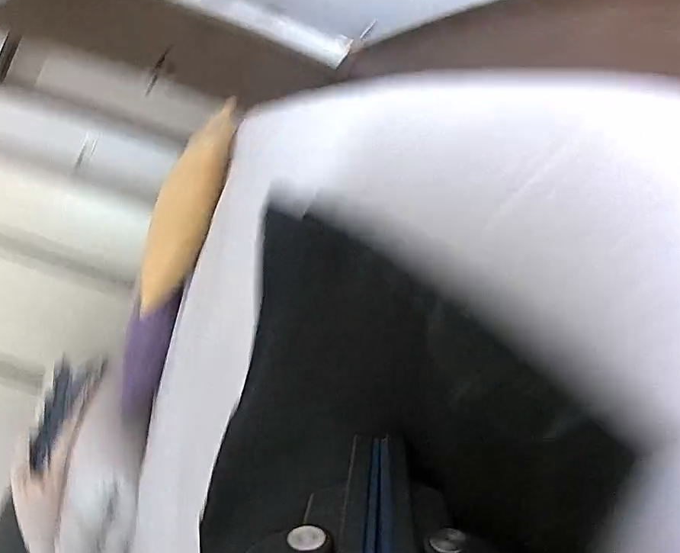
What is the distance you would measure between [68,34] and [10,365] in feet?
6.693

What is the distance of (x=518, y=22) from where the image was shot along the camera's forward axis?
1249 millimetres

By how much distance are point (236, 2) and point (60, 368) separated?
7.785 ft

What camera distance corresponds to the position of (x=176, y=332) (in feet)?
3.568

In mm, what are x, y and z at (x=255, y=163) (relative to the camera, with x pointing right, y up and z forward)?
(-125, 167, 673)

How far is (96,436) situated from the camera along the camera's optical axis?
117.6cm

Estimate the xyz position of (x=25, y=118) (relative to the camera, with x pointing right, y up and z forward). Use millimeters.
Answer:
(-2166, 1125, 2564)

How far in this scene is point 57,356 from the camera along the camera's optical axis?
255.6 centimetres

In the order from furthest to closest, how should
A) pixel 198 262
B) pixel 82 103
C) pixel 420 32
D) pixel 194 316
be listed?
pixel 82 103 > pixel 420 32 > pixel 198 262 > pixel 194 316

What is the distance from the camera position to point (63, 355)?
2568mm

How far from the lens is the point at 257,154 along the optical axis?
68.0cm

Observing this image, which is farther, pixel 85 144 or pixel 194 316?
pixel 85 144

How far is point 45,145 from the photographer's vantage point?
2646mm

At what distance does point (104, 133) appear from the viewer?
9.115ft

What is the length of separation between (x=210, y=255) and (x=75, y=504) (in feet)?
2.905

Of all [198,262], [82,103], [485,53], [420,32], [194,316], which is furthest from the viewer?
[82,103]

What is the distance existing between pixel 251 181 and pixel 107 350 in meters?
2.436

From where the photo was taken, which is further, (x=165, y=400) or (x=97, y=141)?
(x=97, y=141)

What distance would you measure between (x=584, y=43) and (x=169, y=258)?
3.676ft

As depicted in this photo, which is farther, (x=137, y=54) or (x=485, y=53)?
(x=137, y=54)

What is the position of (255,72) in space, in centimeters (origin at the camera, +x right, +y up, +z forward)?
(-52.0, 121.5, 257.8)

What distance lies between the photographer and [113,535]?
3.793ft

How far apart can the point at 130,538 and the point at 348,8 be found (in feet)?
7.758
